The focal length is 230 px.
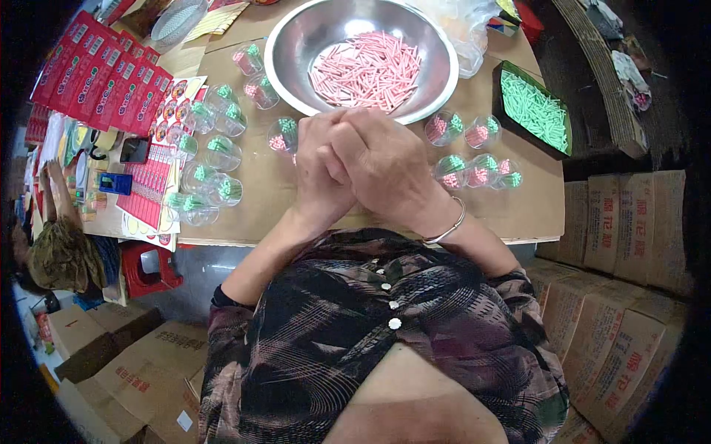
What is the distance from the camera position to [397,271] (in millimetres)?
231

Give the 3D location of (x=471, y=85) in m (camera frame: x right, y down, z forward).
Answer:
(0.290, -0.337, 0.439)

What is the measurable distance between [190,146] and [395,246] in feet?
1.622

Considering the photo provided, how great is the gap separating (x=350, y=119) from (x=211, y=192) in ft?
1.127

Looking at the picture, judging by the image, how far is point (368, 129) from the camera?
0.166 metres

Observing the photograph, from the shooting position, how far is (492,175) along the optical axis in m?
0.381

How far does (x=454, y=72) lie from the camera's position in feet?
1.082

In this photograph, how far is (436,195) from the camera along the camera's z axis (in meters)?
0.215

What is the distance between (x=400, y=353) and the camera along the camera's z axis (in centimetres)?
17.2

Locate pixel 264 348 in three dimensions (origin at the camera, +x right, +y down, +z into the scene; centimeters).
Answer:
(-8.0, 11.3, 16.7)

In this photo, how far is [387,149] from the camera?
170 mm

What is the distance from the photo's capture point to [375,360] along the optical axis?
158 millimetres

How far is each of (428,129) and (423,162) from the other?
0.284 m

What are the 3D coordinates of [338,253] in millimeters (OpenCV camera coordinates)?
(-22, 44, 301)

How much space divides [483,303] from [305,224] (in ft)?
0.651

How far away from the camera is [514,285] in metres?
0.242
